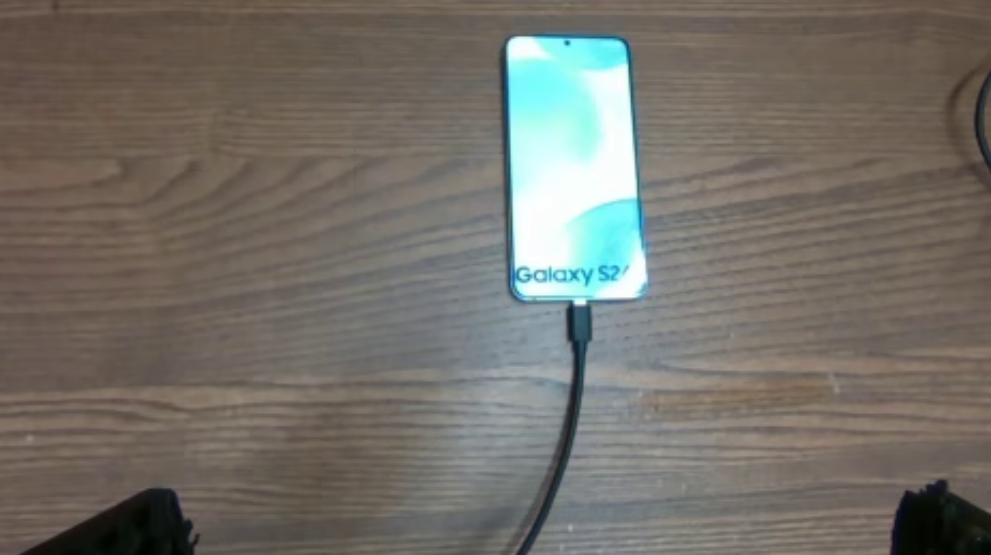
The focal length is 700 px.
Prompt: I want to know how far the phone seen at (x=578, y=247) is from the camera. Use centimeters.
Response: Approx. 38.7 cm

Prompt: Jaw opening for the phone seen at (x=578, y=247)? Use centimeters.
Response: Approx. 7.5 cm

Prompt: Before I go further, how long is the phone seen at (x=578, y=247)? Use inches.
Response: Approx. 6.1 in

